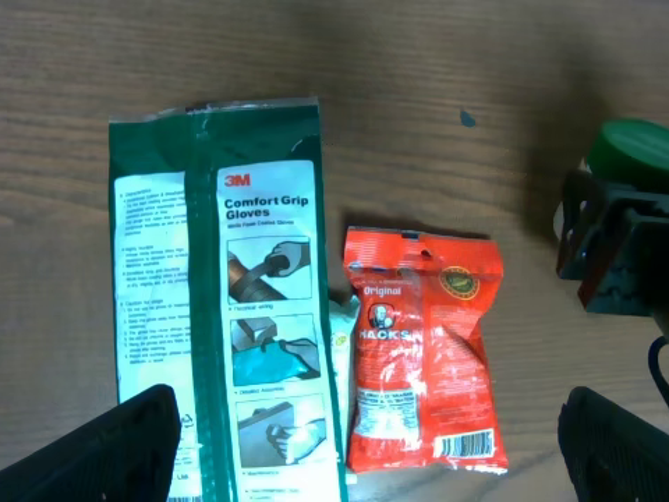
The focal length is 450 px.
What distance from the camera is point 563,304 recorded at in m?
0.34

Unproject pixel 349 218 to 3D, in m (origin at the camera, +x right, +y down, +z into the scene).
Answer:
(0.011, -0.023, 0.326)

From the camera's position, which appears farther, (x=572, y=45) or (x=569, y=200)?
(x=572, y=45)

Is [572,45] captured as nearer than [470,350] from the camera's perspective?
No

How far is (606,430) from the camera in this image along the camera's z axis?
0.244 ft

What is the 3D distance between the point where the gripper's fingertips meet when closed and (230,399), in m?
0.19

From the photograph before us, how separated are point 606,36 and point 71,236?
443 millimetres

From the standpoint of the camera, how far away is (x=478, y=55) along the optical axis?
1.152ft

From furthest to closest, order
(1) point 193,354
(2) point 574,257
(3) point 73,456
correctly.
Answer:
(1) point 193,354 → (2) point 574,257 → (3) point 73,456

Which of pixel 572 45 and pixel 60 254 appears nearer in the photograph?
pixel 60 254

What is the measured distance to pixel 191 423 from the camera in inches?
10.66

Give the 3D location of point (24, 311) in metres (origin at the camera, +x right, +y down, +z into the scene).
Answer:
(-0.192, 0.038, 0.294)

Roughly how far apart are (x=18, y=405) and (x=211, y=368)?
0.12m

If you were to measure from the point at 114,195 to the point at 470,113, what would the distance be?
10.24 inches

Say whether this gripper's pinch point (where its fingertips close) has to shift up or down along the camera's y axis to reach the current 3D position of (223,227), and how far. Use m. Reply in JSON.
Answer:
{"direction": "up", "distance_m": 0.048}

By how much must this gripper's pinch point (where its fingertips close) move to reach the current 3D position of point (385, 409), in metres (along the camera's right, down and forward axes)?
(0.027, 0.067, 0.193)

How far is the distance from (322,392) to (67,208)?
7.93 inches

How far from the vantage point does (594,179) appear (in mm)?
248

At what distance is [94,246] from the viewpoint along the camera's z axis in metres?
0.30

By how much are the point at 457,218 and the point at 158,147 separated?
21.4cm

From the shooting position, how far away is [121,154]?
0.30 m

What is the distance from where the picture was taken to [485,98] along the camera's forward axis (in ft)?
1.14

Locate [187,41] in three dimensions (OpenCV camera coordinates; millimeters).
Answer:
(-102, -146, 323)

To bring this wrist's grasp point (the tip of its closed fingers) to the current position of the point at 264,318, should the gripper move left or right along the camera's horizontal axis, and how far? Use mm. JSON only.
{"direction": "left", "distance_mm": 47}

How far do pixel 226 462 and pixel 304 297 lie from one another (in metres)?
0.10

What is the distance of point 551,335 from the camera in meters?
0.34

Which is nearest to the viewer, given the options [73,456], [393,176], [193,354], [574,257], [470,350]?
[73,456]
